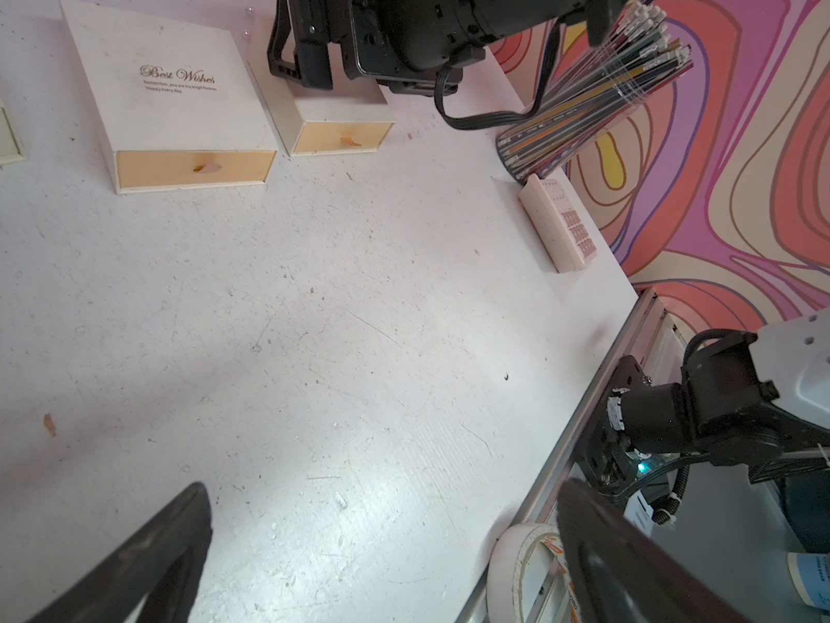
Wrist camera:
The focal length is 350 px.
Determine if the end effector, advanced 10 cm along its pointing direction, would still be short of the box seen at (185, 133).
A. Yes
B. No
A.
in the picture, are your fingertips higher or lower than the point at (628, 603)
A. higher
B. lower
A.
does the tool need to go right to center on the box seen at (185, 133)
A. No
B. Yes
A.
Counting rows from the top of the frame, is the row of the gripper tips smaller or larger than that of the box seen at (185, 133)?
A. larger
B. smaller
A.
